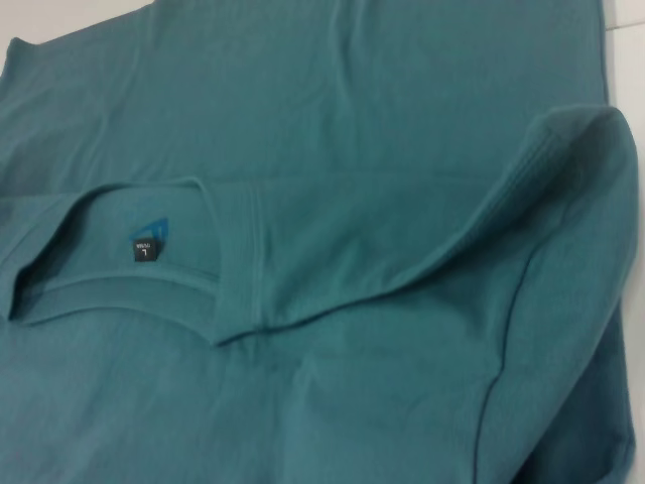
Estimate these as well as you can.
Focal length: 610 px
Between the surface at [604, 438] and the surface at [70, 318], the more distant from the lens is the surface at [70, 318].
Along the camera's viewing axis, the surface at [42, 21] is 65.0cm out.
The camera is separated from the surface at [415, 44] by 37.6cm.
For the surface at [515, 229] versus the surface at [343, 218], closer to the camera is the surface at [515, 229].
